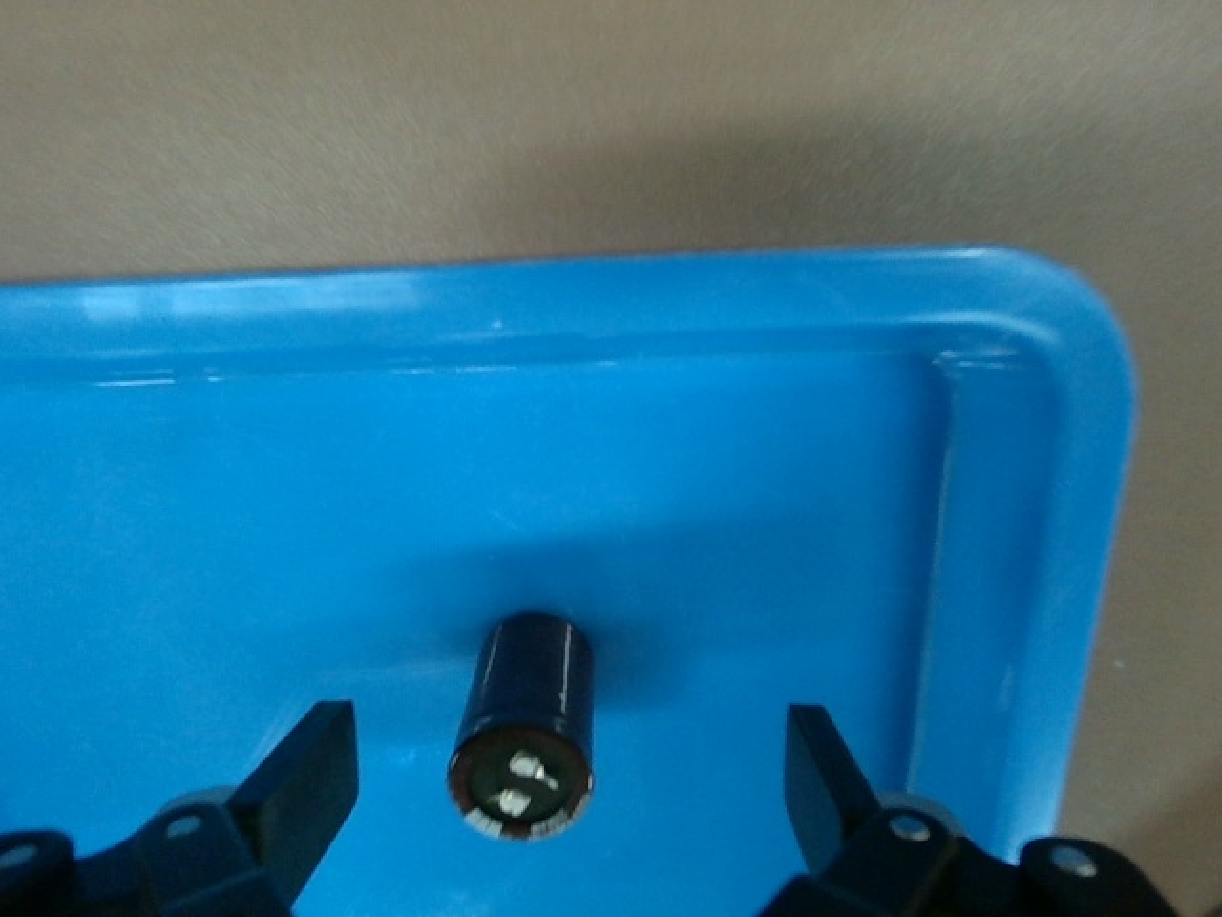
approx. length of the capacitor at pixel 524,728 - 5.2 centimeters.
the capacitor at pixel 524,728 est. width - 2.7 centimeters.
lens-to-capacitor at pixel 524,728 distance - 14.8 centimeters.
